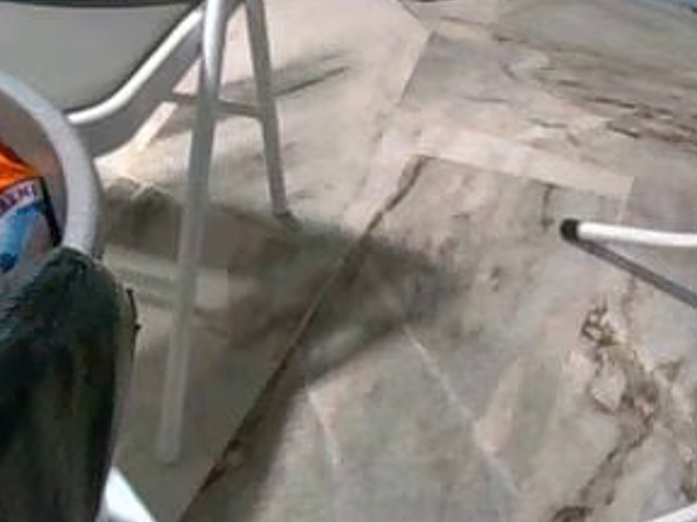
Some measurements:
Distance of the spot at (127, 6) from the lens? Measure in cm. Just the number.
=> 90.1
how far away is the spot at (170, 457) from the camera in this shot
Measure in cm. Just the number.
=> 102.7
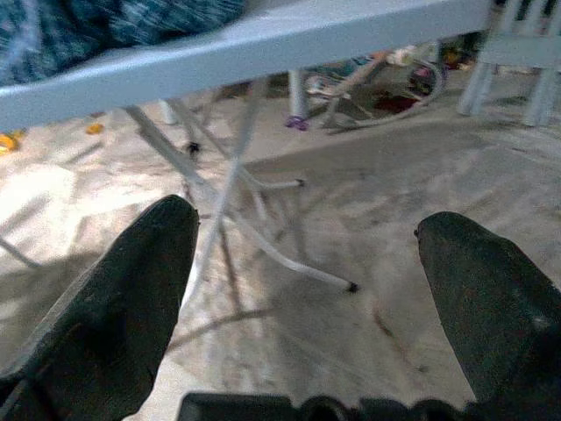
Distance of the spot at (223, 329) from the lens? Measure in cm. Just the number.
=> 91.5
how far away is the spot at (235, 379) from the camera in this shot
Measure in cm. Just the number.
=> 82.4
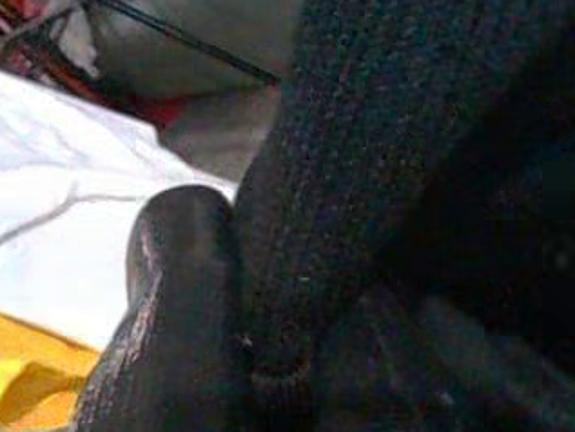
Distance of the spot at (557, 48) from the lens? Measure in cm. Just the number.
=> 6.7
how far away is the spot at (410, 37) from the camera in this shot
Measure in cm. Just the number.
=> 6.3
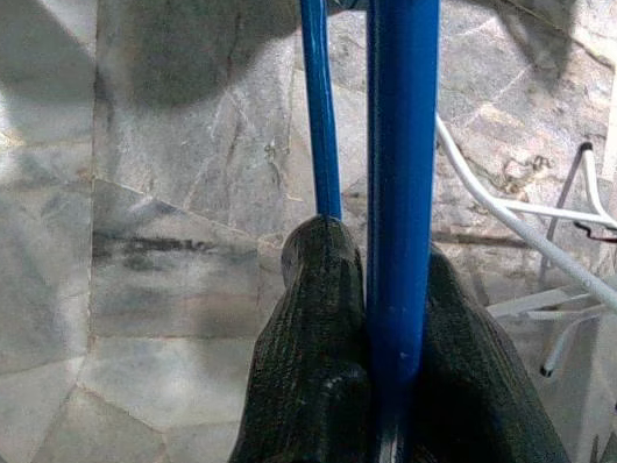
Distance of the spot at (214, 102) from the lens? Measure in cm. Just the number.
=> 72.9
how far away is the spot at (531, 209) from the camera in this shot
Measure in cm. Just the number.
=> 88.1
